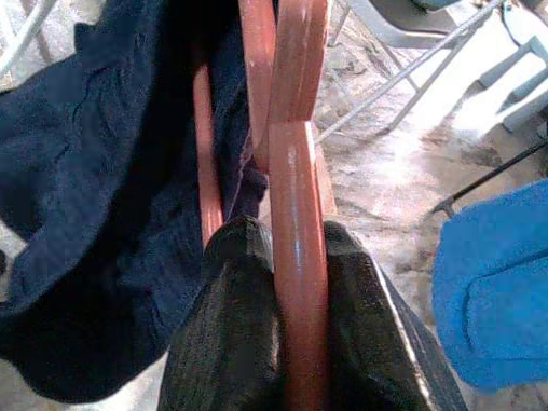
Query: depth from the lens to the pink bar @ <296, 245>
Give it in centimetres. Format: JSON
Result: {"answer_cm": 6.6}
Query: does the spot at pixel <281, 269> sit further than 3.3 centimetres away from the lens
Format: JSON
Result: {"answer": true}
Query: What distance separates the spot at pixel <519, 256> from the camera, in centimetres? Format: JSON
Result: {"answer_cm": 87.8}
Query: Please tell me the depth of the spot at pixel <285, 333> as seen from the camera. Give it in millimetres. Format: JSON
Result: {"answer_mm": 63}
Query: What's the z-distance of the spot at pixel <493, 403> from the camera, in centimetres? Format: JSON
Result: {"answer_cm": 103.9}
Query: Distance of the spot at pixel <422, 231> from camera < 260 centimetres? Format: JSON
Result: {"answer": true}
